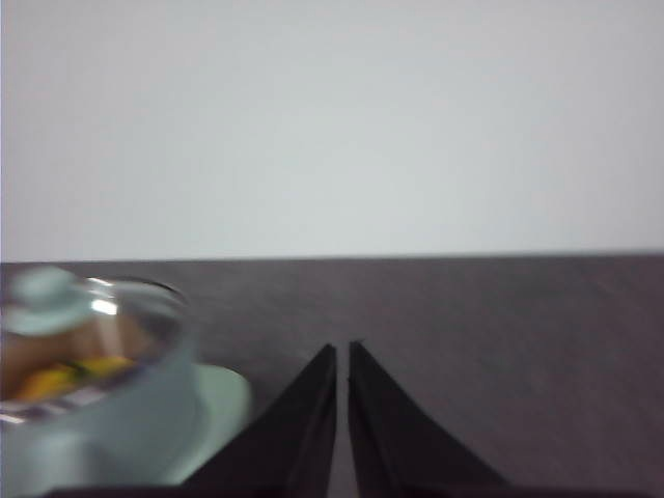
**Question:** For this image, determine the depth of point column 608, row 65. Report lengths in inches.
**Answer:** Maybe 24.5 inches.

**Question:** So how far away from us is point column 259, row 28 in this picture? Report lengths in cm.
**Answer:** The depth is 67.0 centimetres.

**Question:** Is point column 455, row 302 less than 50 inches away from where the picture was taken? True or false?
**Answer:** true

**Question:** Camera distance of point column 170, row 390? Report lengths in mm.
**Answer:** I'd estimate 298 millimetres.

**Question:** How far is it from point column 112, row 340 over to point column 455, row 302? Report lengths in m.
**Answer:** Around 0.414 metres.

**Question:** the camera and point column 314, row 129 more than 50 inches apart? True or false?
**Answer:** false

